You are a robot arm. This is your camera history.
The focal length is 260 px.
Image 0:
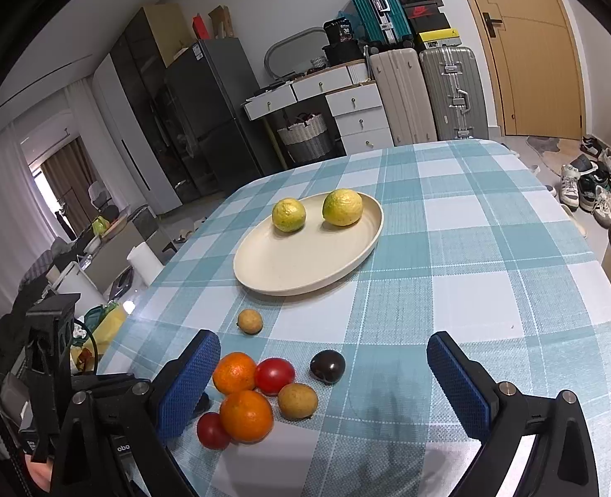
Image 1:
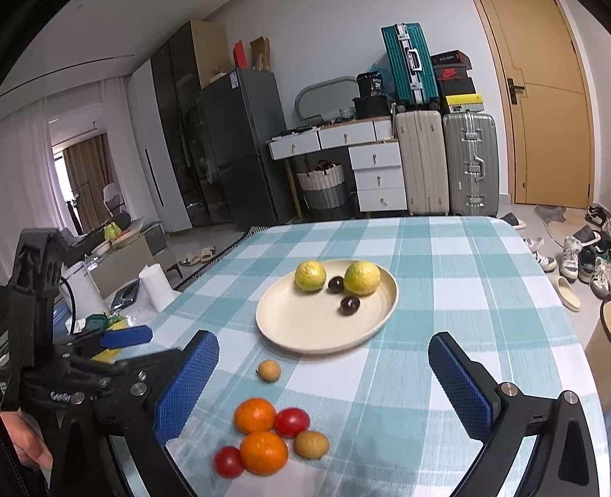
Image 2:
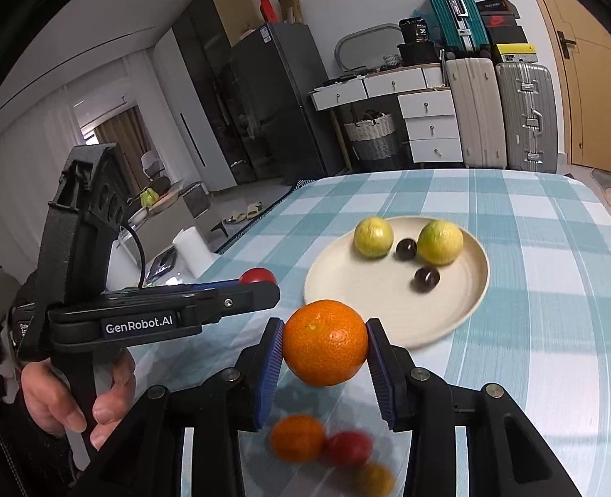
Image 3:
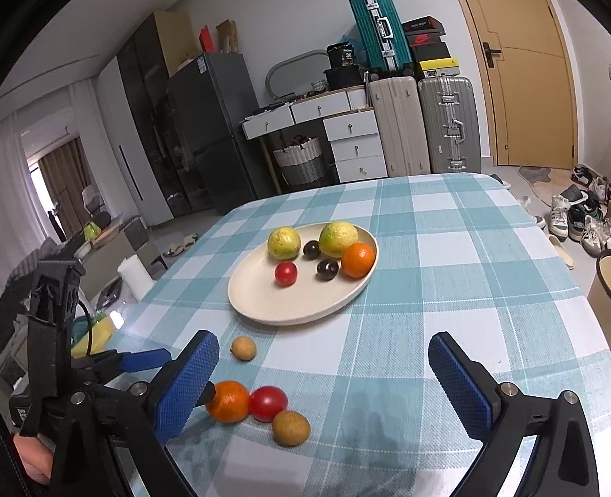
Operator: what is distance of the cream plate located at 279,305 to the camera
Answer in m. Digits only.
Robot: 0.265
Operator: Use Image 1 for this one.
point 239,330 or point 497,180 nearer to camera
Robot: point 239,330
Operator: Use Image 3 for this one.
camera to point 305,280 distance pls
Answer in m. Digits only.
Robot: 0.290
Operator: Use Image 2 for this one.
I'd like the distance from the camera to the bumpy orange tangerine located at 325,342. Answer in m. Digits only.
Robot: 0.097
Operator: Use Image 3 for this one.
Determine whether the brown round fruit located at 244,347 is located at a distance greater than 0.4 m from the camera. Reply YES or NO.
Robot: NO
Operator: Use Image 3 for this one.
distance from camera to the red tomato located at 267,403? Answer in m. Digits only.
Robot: 0.151
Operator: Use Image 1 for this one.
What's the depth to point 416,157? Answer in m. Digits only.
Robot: 1.317
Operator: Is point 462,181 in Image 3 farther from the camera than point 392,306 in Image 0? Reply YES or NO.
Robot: YES
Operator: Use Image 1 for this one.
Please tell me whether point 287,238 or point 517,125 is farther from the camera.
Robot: point 517,125
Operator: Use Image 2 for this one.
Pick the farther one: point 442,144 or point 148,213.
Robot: point 442,144
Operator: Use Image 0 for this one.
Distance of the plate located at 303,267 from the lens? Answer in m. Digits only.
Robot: 0.267
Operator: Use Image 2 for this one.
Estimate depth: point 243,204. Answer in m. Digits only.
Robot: 2.165
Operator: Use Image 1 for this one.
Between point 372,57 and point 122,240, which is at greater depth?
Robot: point 372,57
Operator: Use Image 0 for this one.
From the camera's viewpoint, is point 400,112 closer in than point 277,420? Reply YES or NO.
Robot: NO
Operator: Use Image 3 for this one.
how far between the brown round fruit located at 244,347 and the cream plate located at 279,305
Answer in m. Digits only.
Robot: 0.068
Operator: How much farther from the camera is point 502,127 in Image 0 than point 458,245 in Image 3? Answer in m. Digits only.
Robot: 1.104
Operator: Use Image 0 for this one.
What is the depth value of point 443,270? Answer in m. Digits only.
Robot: 0.193
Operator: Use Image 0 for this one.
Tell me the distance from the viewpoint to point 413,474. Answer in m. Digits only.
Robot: 0.088
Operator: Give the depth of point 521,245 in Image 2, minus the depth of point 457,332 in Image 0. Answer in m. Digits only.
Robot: 0.056
